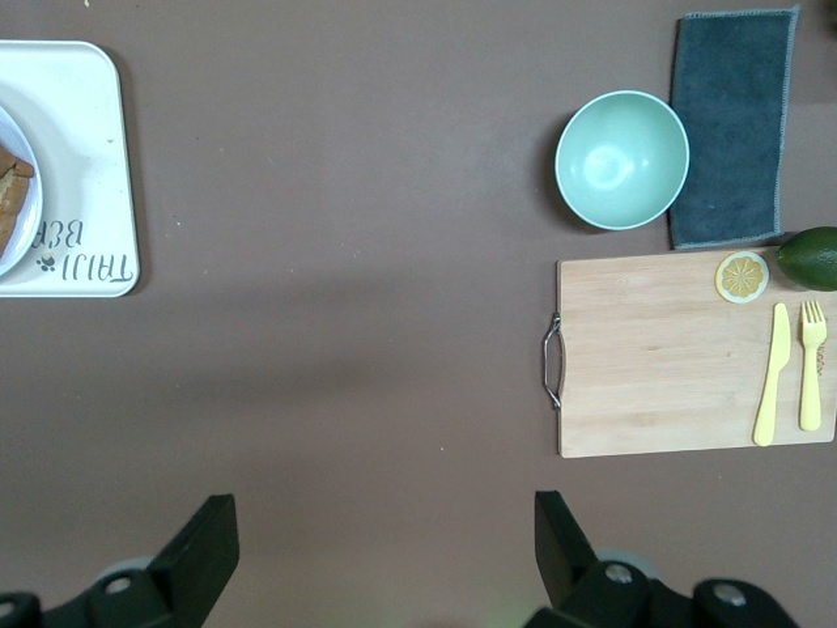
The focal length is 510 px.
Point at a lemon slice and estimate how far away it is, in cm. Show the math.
Position in the image: (742, 275)
Edge pixels: (716, 277), (768, 277)
Apparent size = 768 − 716 = 52 px
Physical size ≈ 5.9 cm
Distance = focal length × physical size / apparent size = 510 × 5.9 / 52 = 57.9 cm
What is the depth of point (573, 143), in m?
0.521
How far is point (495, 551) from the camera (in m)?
0.636
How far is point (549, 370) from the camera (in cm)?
58.6
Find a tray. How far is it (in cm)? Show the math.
Position in the image: (59, 85)
Edge pixels: (69, 42), (69, 296)
Apparent size = 296 − 42 = 254 px
Physical size ≈ 26.8 cm
Distance = focal length × physical size / apparent size = 510 × 26.8 / 254 = 53.8 cm
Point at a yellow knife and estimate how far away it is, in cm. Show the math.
Position in the image: (780, 343)
Edge pixels: (763, 445), (786, 309)
Apparent size = √((786 − 763)² + (445 − 309)²) = 138 px
Physical size ≈ 16.4 cm
Distance = focal length × physical size / apparent size = 510 × 16.4 / 138 = 60.6 cm
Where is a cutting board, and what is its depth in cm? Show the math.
Position in the image: (663, 365)
Edge pixels: (691, 253), (703, 449)
Apparent size = √((703 − 691)² + (449 − 253)²) = 196 px
Physical size ≈ 23.4 cm
Distance = focal length × physical size / apparent size = 510 × 23.4 / 196 = 60.9 cm
